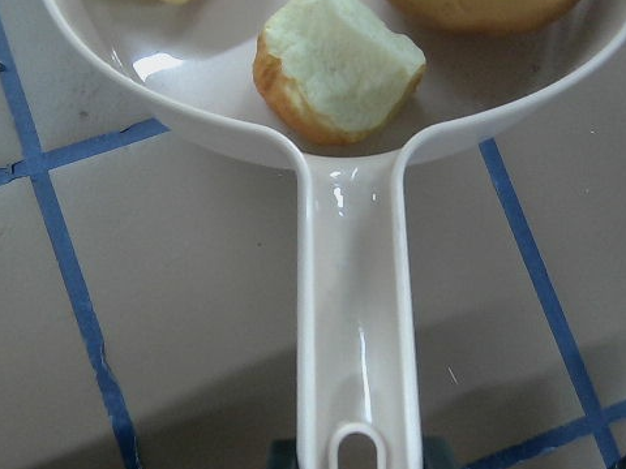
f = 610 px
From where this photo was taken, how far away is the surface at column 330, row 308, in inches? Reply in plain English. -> The depth of the surface at column 330, row 308 is 6.1 in.
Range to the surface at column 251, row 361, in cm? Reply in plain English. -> The estimated depth of the surface at column 251, row 361 from the camera is 32.4 cm.
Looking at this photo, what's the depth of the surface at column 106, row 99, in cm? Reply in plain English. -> Relative to the camera, the surface at column 106, row 99 sits at a depth of 34.4 cm.
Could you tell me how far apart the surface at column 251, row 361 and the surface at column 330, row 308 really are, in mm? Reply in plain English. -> In the real scene, the surface at column 251, row 361 and the surface at column 330, row 308 are separated by 180 mm, point to point.
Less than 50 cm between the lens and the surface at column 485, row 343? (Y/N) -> Y
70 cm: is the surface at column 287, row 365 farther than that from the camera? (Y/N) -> N
